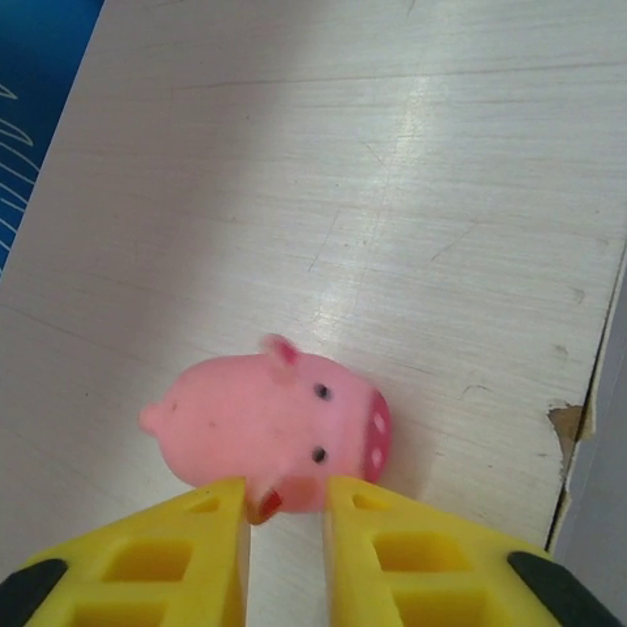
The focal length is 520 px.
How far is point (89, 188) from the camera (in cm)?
18.2
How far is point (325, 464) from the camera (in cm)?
8.9
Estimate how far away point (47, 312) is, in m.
0.18
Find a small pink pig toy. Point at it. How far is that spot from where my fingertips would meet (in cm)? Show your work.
Where the fingertips would meet: at (286, 503), depth ≈ 9.4 cm
Small pink pig toy: at (281, 418), depth ≈ 9.1 cm
Ahead = object depth - fingertip depth = 9.1 - 9.4 = -0.3 cm
Right of the fingertips ≈ -0.1 cm
Down from the fingertips ≈ -1.6 cm
Distance = √(ahead² + right² + down²) = √((-0.3)² + (-0.1)² + (-1.6)²) = 1.6 cm
